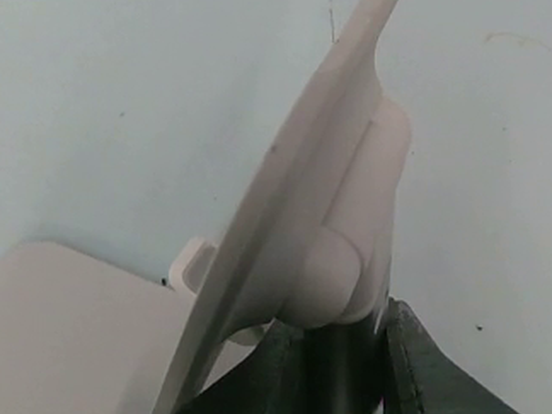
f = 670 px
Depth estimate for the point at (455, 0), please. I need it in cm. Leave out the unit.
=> 24
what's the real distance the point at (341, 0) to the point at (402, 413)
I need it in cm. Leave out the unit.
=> 18
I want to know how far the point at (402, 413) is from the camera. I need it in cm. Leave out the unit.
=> 8
